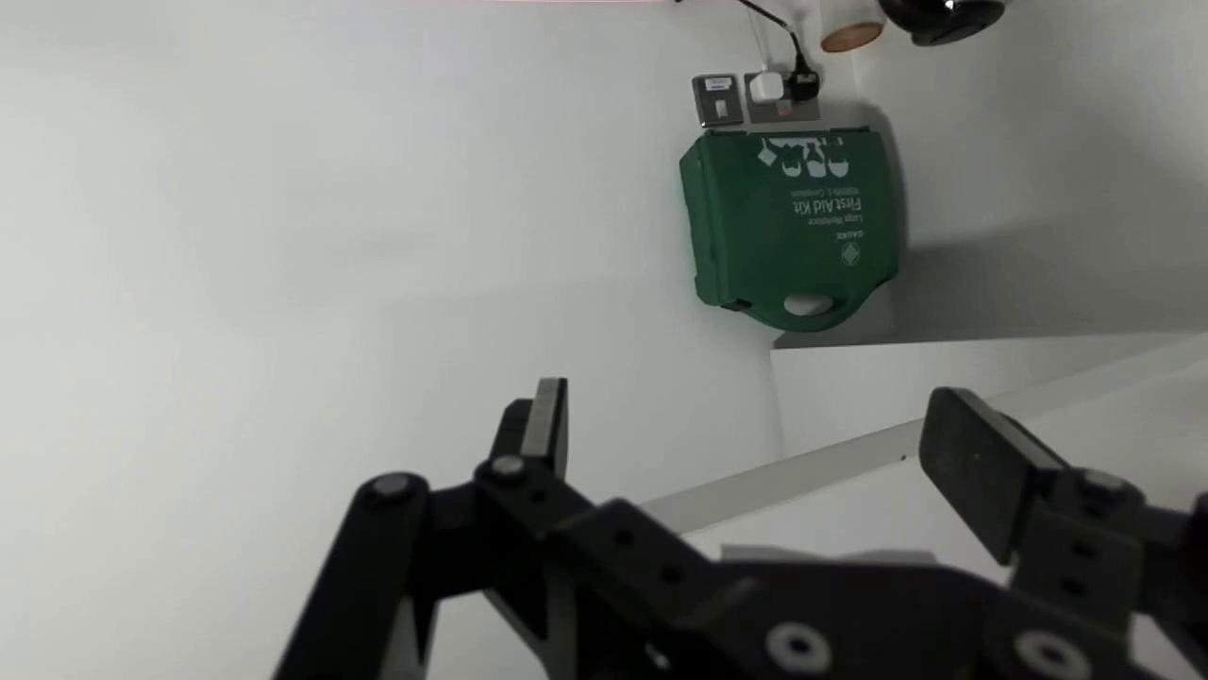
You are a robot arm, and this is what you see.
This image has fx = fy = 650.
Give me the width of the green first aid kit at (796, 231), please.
0.347 m
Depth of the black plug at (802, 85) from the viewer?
1.121 m
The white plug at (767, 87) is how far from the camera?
1.095 m
